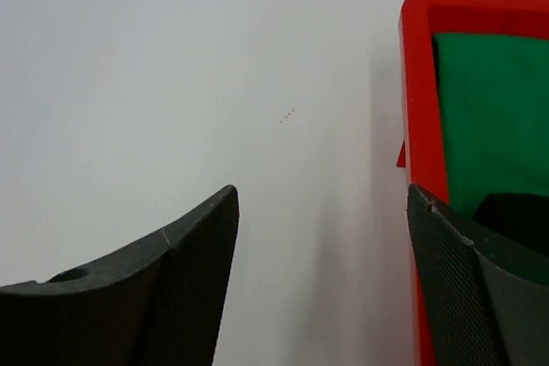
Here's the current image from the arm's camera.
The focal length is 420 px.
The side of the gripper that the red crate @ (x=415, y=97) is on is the right.
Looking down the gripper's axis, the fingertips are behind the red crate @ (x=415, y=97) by 2 in.
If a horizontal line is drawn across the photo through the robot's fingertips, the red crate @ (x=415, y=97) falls above it.
